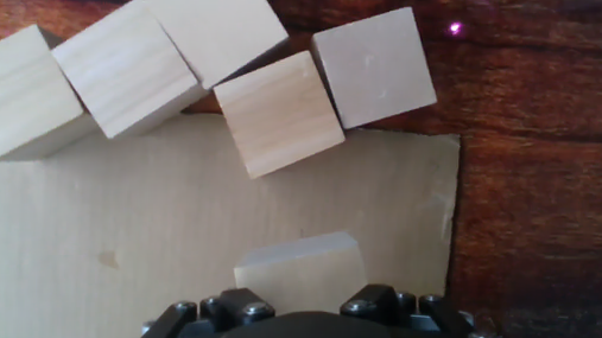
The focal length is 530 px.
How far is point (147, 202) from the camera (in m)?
0.372
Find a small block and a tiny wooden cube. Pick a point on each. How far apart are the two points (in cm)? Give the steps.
Small block: at (369, 53), depth ≈ 31.4 cm
Tiny wooden cube: at (274, 103), depth ≈ 31.3 cm
Offset across the image ≈ 6.3 cm
Depth offset = 31.4 − 31.3 = 0.1 cm
Straight-line distance = √(offset across the image² + depth offset²) = √(6.3² + 0.1²) = 6.3 cm
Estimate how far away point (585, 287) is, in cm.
40.4
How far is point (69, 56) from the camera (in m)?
0.304
